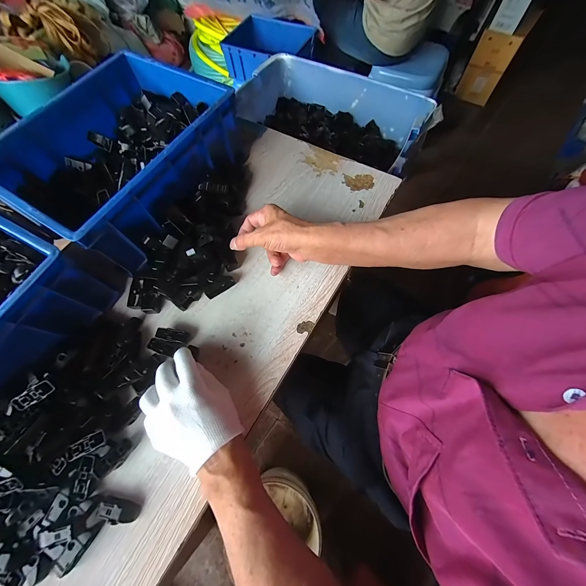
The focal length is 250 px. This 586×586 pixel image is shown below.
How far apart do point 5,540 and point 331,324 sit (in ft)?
3.301

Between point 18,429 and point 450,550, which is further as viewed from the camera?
point 18,429

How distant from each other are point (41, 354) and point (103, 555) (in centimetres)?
25.2

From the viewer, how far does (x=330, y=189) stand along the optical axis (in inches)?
19.11

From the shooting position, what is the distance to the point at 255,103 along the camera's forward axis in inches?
31.47

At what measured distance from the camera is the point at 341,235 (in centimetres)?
33.9

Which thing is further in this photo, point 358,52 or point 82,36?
point 82,36

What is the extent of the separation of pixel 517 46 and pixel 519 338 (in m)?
2.188

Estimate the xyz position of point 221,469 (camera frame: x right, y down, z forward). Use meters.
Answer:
(-0.080, 0.196, 0.284)

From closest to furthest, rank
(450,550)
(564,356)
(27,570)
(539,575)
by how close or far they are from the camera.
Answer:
(539,575), (564,356), (450,550), (27,570)

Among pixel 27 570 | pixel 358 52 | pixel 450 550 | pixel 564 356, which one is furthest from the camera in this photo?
pixel 358 52

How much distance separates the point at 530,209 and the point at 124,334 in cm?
53.2

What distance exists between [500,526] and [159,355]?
390 mm

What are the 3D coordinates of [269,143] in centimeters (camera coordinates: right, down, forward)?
(-4.9, -32.0, 54.5)

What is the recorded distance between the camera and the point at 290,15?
107.1 centimetres

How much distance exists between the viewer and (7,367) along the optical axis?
31.1cm

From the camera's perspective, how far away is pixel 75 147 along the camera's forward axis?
0.461m

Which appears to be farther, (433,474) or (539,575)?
(433,474)

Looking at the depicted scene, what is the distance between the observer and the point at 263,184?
503 millimetres

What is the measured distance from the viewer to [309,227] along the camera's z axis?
0.343 meters

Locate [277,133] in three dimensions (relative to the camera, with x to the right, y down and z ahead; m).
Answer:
(-0.034, -0.343, 0.549)

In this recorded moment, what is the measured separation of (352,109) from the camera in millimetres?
769

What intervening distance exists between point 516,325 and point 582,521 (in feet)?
0.458
